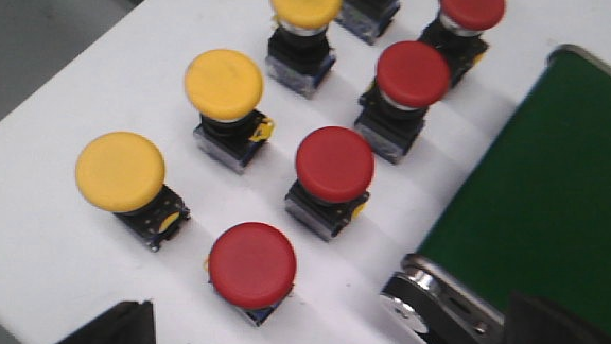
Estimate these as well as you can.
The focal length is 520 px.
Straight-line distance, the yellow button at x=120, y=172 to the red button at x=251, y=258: 0.070 meters.
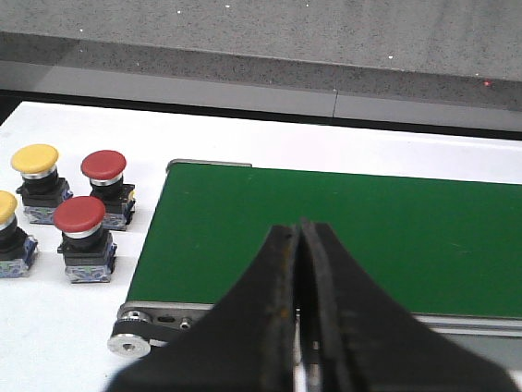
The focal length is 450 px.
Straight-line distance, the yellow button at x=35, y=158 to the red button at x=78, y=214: 0.088 meters.
